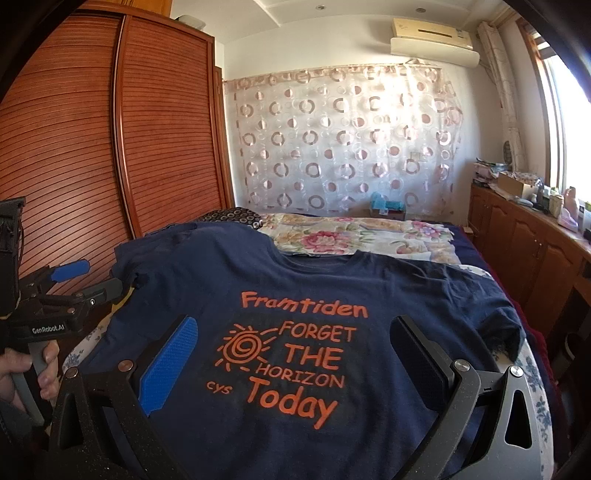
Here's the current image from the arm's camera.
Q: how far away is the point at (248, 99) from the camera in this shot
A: Roughly 78.6 inches from the viewpoint.
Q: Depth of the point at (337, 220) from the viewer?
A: 53.3 inches or so.
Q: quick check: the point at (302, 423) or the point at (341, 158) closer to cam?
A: That would be the point at (302, 423).
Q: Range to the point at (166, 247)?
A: The camera is 16.2 inches from the point at (166, 247).
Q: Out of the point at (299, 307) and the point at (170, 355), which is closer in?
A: The point at (170, 355) is in front.
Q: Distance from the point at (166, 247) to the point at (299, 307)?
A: That's roughly 11.3 inches.
